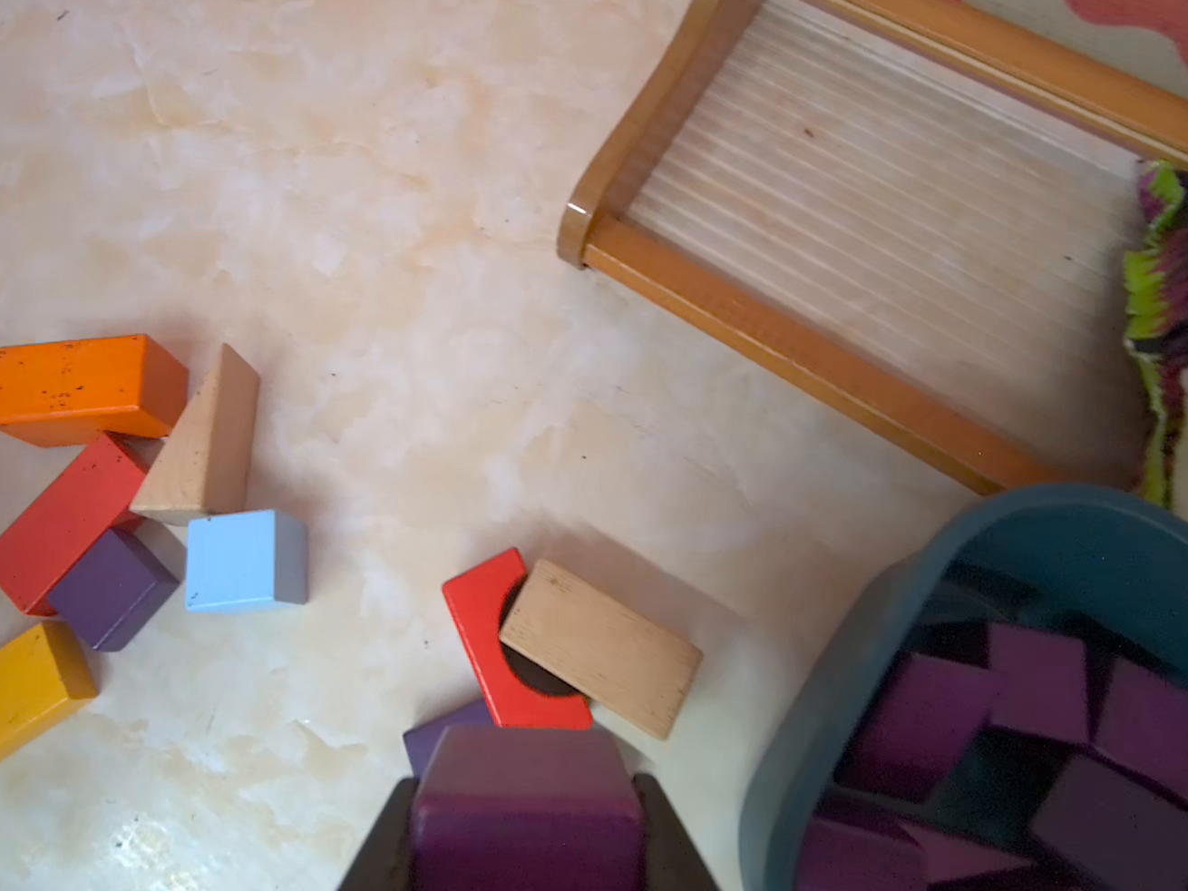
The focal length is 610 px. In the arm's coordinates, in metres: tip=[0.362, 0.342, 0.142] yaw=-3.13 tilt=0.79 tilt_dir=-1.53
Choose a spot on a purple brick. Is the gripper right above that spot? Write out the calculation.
Purple brick: at (525, 882)
Spot straight below the gripper: (522, 811)
Error right in the picture ≈ 0.001 m
Error up in the picture ≈ -0.003 m
Picture right, in the arm's axes = (cos(yaw), sin(yaw)) = (cos(-3.13), sin(-3.13)) = (-1.000, -0.012)
Picture up, in the arm's axes = (-sin(yaw), cos(yaw)) = (0.012, -1.000)
Move = error right × picture right + error up × picture up = 0.001 × (-1.000, -0.012) + (-0.003) × (0.012, -1.000) = (-0.001, 0.003) m
Target = tip + move = (0.362, 0.342) + (-0.001, 0.003) = (0.361, 0.345) m
Distance to move = √((-0.001)² + 0.003²) = 0.003 m
Lined up (within 0.02 m)? 0.003 < 0.02, so yes
